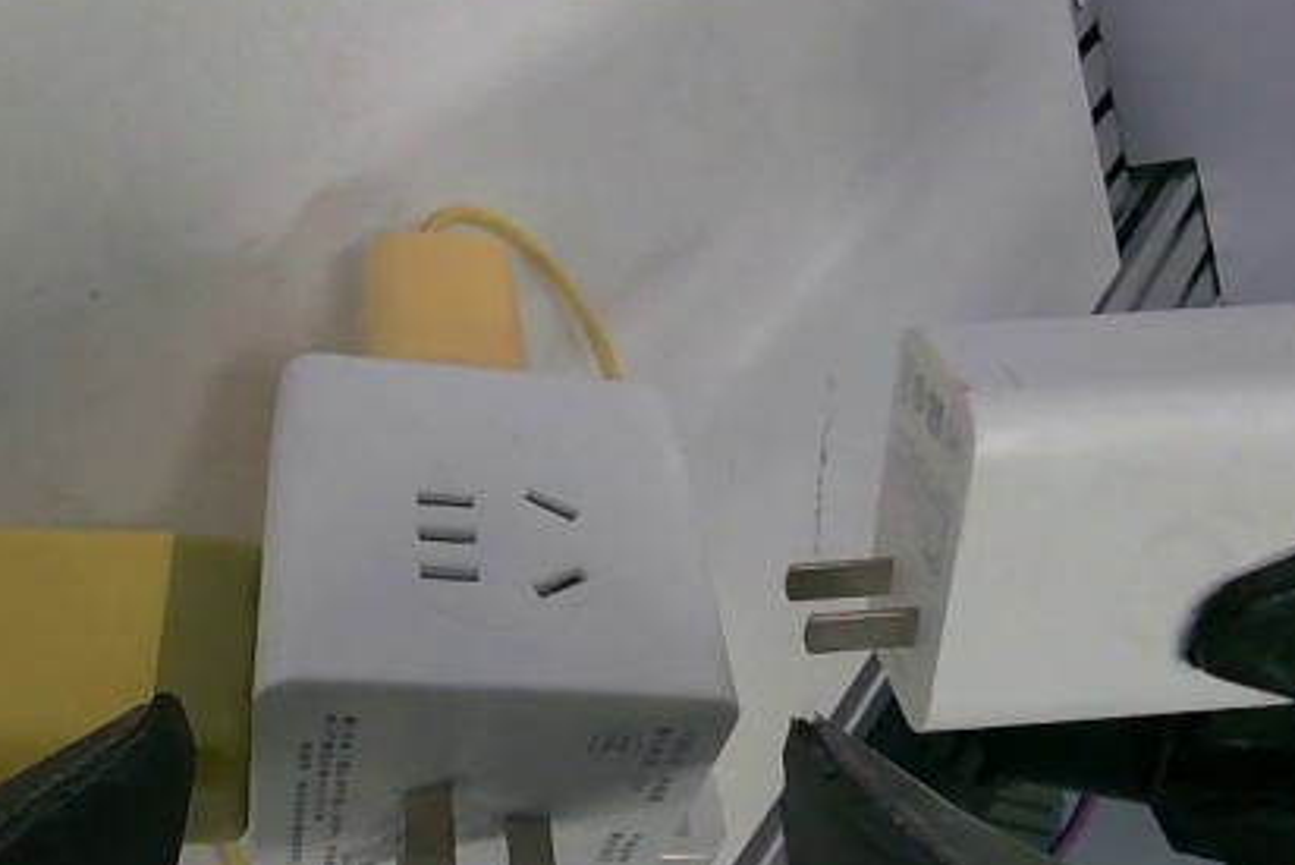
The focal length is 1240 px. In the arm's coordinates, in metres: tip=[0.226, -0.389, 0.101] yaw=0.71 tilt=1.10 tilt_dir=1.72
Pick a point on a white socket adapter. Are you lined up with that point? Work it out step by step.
White socket adapter: at (491, 646)
Spot straight below the gripper: (465, 736)
Offset right in the image ≈ 0.003 m
Offset up in the image ≈ 0.011 m
Image right, in the arm's axes = (cos(yaw), sin(yaw)) = (cos(0.71), sin(0.71)) = (0.758, 0.652)
Image up, in the arm's axes = (-sin(yaw), cos(yaw)) = (-0.652, 0.758)
Move = offset right · image right + offset up · image up = 0.003 · (0.758, 0.652) + 0.011 · (-0.652, 0.758) = (-0.005, 0.010) m
New position = tip + move = (0.226, -0.389) + (-0.005, 0.010) = (0.221, -0.379) m
Length of the move = √((-0.005)² + 0.010²) = 0.011 m
Lined up (within 0.02 m)? 0.011 < 0.02, so yes
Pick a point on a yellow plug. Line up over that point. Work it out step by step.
Yellow plug: at (51, 630)
Spot straight below the gripper: (465, 736)
Offset right in the image ≈ -0.028 m
Offset up in the image ≈ 0.012 m
Image right, in the arm's axes = (cos(yaw), sin(yaw)) = (cos(0.71), sin(0.71)) = (0.758, 0.652)
Image up, in the arm's axes = (-sin(yaw), cos(yaw)) = (-0.652, 0.758)
Move = offset right · image right + offset up · image up = -0.028 · (0.758, 0.652) + 0.012 · (-0.652, 0.758) = (-0.029, -0.009) m
New position = tip + move = (0.226, -0.389) + (-0.029, -0.009) = (0.197, -0.398) m
Length of the move = √((-0.029)² + (-0.009)²) = 0.030 m
Already lined up (within 0.02 m)? 0.030 ≥ 0.02, so no
